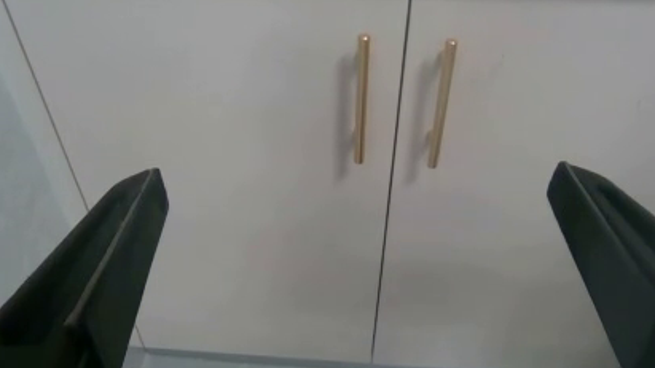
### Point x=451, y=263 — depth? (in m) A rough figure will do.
0.70 meters.

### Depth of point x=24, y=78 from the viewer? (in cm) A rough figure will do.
57 centimeters.

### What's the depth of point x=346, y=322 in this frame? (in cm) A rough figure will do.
81 centimeters.

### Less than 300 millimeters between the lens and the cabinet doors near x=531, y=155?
No.

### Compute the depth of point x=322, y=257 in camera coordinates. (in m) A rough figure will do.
0.71 meters.

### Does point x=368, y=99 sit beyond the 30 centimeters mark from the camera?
Yes.

